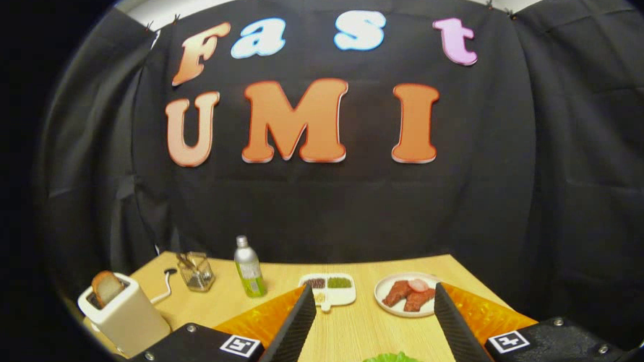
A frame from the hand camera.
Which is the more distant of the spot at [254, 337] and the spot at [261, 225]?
The spot at [261, 225], by depth.
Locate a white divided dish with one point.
[328, 290]
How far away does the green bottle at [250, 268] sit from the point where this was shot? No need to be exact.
Somewhere near 522 mm.
